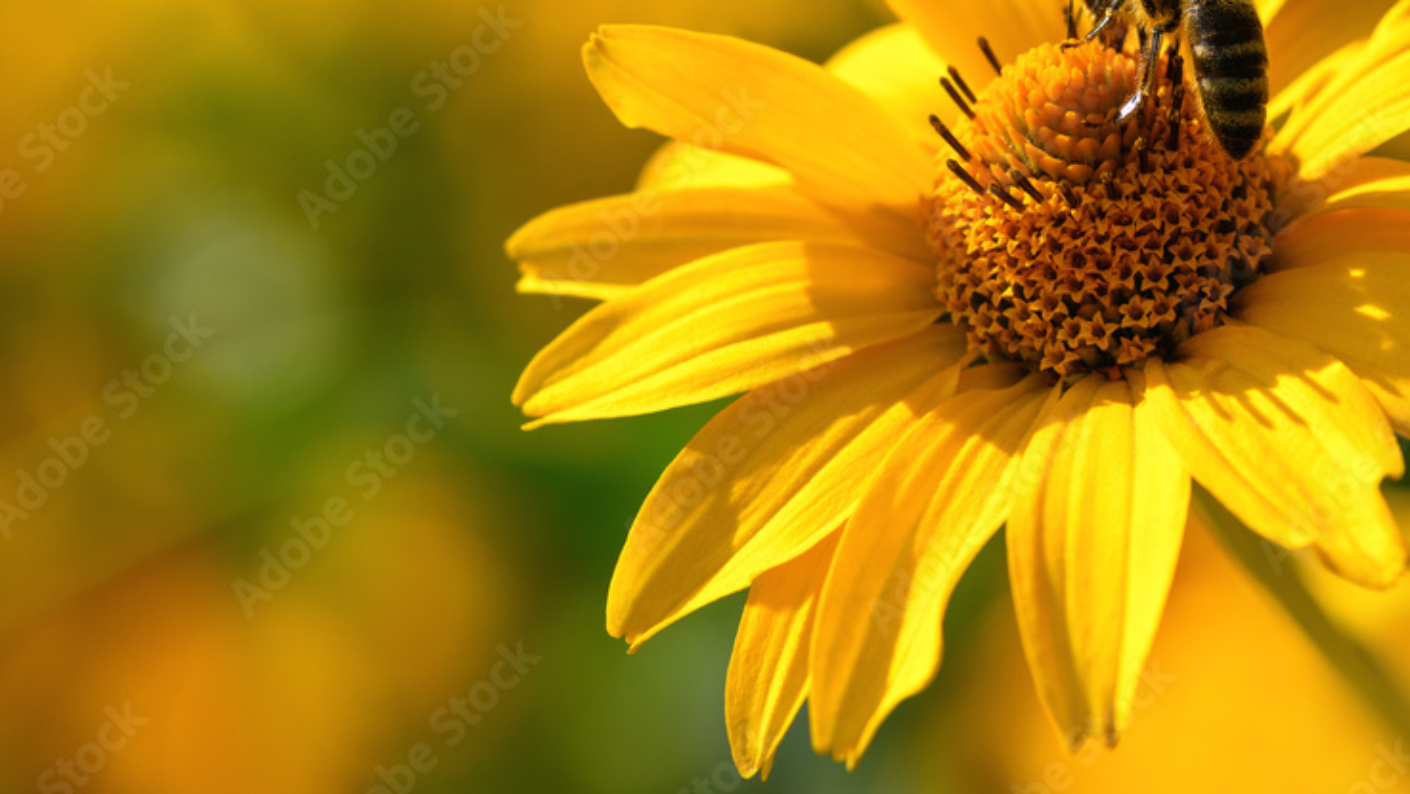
Work out how far the yellow flower at pixel (1083, 284) is from the camera's viewpoint.

115 mm

For a two-finger grasp, how wide is the flower disc florets?

17 mm

